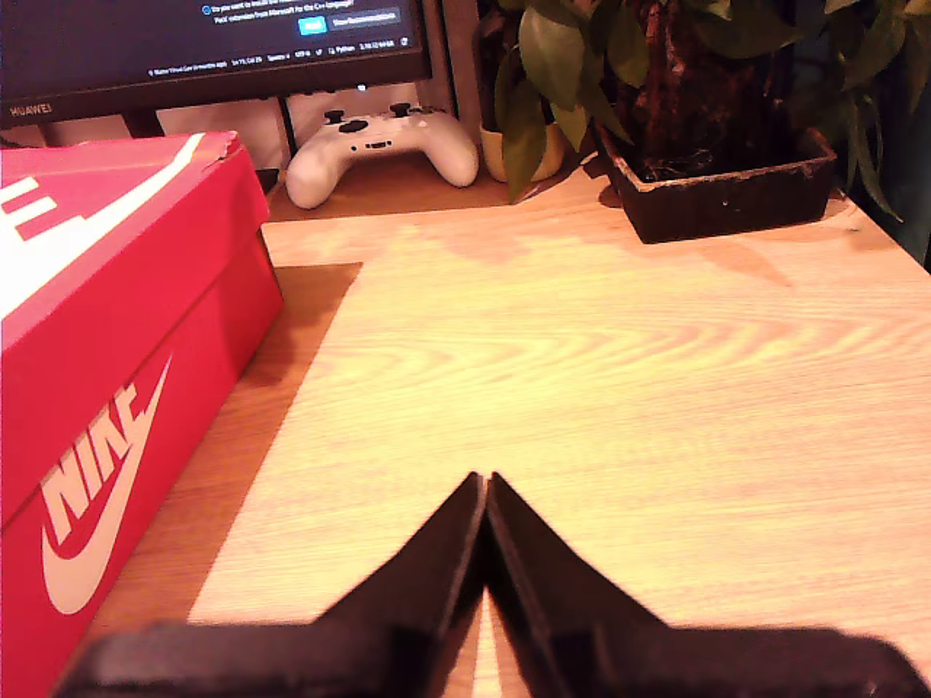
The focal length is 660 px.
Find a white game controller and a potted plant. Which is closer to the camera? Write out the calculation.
White game controller: pixel (409, 130), depth ~ 54.4 cm
Potted plant: pixel (716, 86), depth ~ 44.7 cm
Compare the depths: 44.7 < 54.4
Answer: potted plant
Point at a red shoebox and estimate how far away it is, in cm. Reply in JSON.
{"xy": [140, 297], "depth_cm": 28.0}
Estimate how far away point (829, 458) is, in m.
0.28
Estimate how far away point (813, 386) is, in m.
0.31
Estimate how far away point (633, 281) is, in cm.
40.1
